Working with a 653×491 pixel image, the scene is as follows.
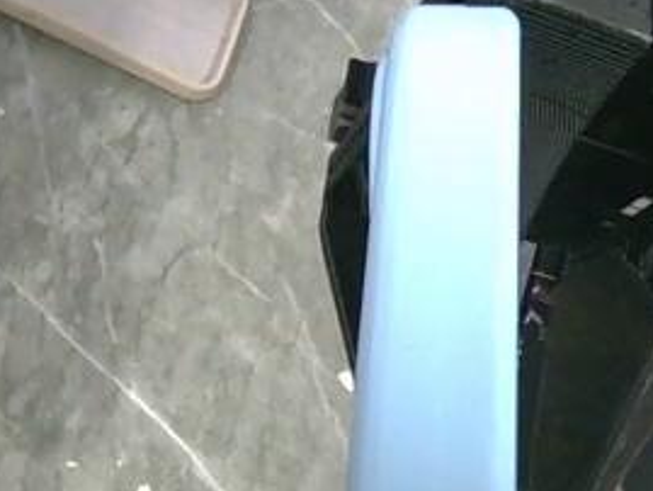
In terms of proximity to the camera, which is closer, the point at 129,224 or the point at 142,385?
the point at 142,385

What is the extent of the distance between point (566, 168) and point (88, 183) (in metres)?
0.301

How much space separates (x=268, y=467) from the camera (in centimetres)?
43.8

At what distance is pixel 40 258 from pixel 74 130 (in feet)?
0.213

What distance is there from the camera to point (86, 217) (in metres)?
0.463

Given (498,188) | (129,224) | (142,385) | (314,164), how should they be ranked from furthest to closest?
(314,164)
(129,224)
(142,385)
(498,188)

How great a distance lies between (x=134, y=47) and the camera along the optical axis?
50.9 cm

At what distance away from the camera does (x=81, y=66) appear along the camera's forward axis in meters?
0.499

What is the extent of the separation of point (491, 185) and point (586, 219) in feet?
0.474

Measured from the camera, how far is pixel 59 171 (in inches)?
18.45

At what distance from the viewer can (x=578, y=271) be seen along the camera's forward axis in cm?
22.5

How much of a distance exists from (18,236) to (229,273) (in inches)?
3.39

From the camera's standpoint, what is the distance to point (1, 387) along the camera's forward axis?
413 millimetres

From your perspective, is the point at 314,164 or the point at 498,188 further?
the point at 314,164

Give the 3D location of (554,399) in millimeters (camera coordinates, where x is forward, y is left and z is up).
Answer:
(221, -49, -33)

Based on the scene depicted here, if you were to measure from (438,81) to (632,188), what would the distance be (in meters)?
0.130

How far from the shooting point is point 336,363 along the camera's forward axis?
476mm

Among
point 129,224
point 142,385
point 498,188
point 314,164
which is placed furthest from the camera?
point 314,164

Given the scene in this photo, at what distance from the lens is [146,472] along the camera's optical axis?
0.418 metres

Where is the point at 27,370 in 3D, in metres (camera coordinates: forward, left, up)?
(0.420, 0.111, -0.049)

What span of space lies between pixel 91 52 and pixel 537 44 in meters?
0.376

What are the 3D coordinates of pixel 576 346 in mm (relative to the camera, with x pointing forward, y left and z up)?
(218, -53, -21)

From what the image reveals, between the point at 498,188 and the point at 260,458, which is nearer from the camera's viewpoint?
the point at 498,188
